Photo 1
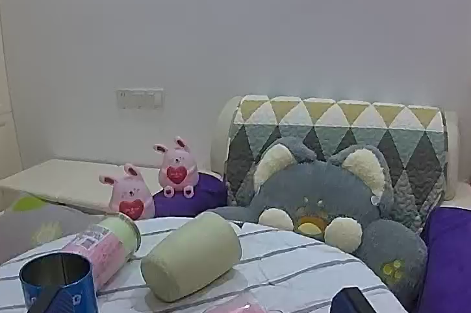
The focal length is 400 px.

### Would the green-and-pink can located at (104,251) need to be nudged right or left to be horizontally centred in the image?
right

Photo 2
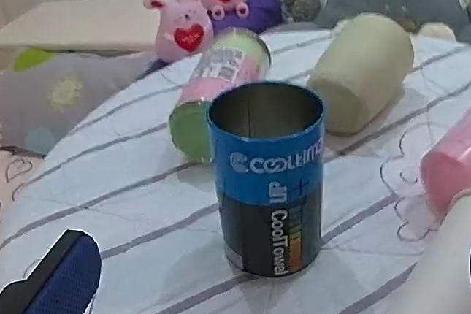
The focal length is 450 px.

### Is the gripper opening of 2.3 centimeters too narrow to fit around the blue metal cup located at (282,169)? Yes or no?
Yes.

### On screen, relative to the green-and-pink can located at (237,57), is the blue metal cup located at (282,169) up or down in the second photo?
down

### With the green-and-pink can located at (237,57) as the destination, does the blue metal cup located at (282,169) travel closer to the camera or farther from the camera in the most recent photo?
farther

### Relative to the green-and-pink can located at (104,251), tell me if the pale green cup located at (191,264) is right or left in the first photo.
right

